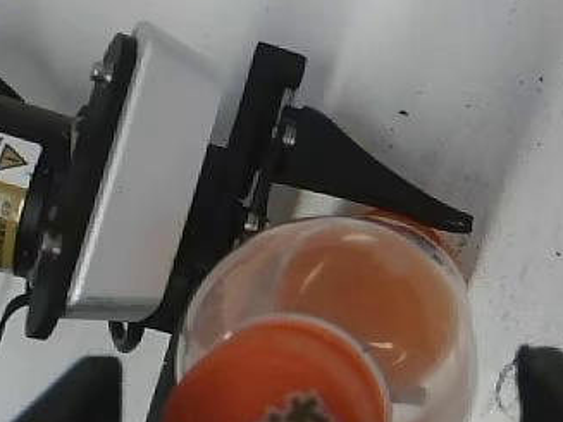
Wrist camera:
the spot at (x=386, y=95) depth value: 34.0 centimeters
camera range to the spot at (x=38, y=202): 26.2 centimeters
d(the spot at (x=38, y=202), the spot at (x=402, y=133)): 14.7 centimeters
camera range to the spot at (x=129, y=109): 20.3 centimeters
